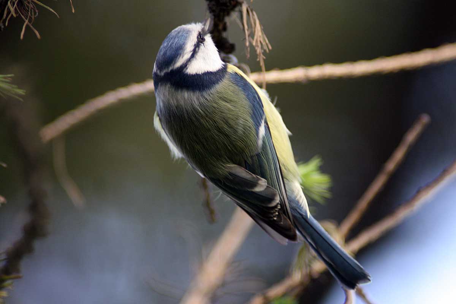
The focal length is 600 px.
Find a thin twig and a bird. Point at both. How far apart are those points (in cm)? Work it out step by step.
Thin twig: pixel (384, 175), depth ≈ 22.5 cm
Bird: pixel (237, 142), depth ≈ 21.8 cm
Gap across the image ≈ 5.7 cm
Depth gap = 22.5 - 21.8 = 0.7 cm
Total distance = √(gap across the image² + depth gap²) = √(5.7² + 0.7²) = 5.7 cm
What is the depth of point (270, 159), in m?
0.224
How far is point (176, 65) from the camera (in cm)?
21.4
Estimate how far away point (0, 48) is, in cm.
27.5
